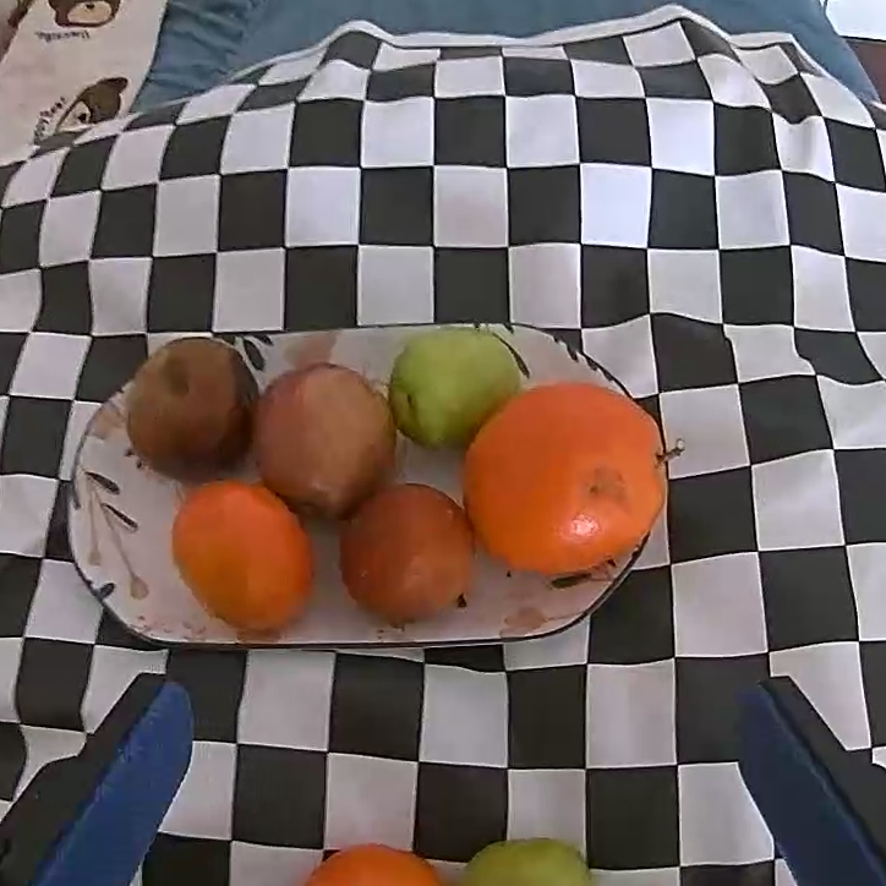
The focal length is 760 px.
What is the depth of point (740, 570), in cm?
29.6
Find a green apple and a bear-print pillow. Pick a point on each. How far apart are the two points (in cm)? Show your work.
Green apple: at (455, 384), depth ≈ 32.0 cm
Bear-print pillow: at (76, 27), depth ≈ 103.9 cm
Gap in the image plane ≈ 102.0 cm
Depth gap = 103.9 - 32.0 = 71.9 cm
Distance = √(gap in the image plane² + depth gap²) = √(102.0² + 71.9²) = 124.8 cm
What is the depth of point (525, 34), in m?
0.934
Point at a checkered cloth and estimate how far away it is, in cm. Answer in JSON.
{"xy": [590, 198], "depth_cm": 36.6}
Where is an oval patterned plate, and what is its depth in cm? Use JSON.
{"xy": [100, 504], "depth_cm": 33.8}
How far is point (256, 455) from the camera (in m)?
0.308
